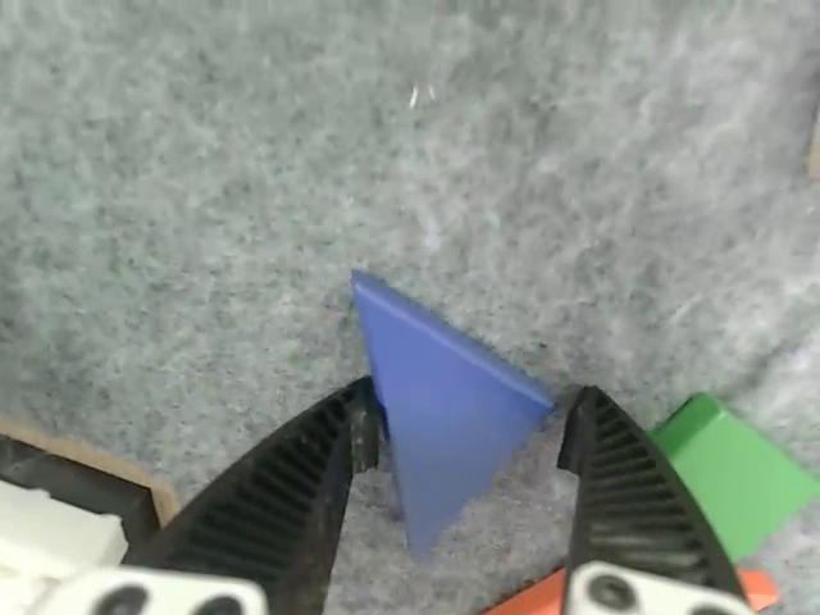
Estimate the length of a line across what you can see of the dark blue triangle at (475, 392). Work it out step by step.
Physical span ≈ 3.1 cm
Endpoints: (382, 413), (534, 379)
Apparent span = √((534 - 382)² + (413 - 379)²) = 156 px
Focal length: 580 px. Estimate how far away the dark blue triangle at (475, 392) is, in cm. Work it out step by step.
Distance from the camera = focal length · physical span / apparent span = 580 · 3.1 / 156 = 11.5 cm
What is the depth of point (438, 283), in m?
0.109
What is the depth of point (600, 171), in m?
0.101
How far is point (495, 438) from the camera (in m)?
0.115
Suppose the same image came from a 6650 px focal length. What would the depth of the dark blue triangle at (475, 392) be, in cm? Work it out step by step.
Distance from the camera = focal length · physical span / apparent span = 6650 · 3.1 / 156 = 132.1 cm
